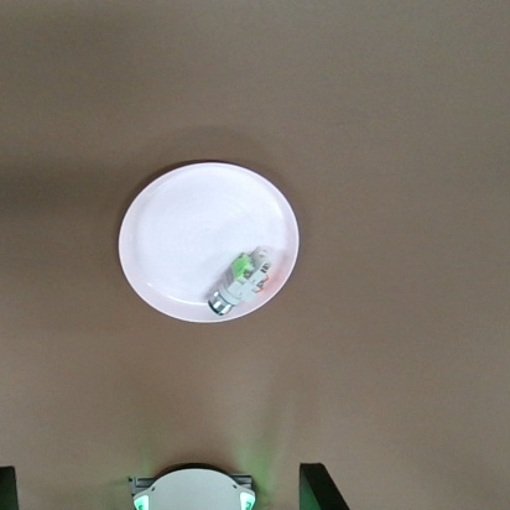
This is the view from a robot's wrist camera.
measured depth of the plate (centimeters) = 49
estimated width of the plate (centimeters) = 18
